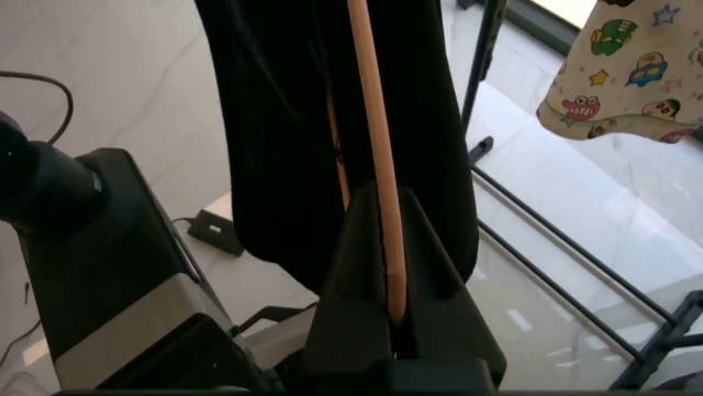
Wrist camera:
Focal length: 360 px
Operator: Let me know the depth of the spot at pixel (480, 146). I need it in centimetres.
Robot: Approximately 111.5 cm.
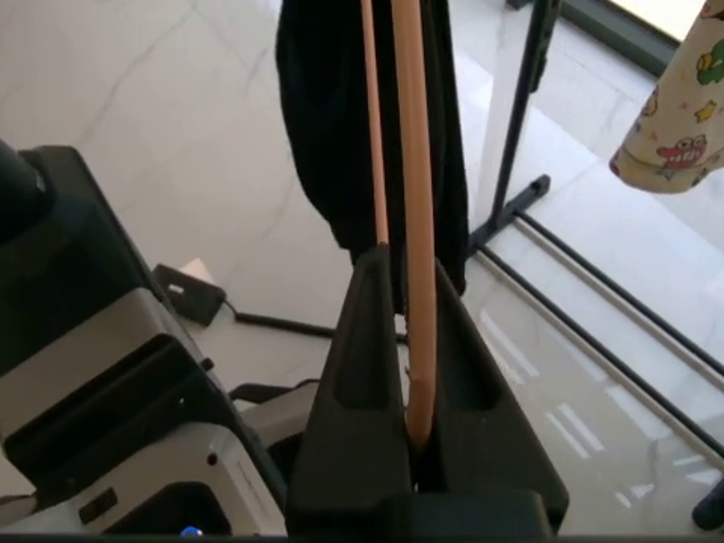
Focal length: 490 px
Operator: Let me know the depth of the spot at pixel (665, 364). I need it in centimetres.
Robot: Approximately 97.8 cm.
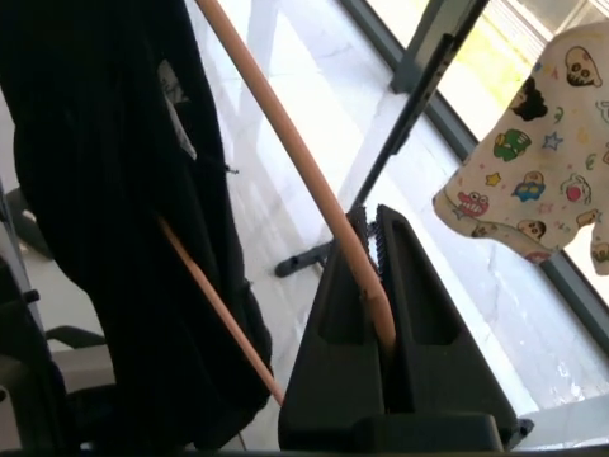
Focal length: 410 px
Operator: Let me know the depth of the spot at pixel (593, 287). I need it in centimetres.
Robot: Approximately 119.2 cm.
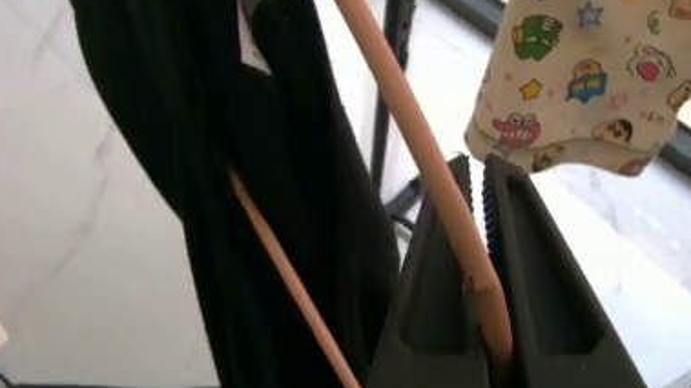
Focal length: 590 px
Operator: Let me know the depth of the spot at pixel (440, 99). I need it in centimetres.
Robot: Approximately 130.8 cm.
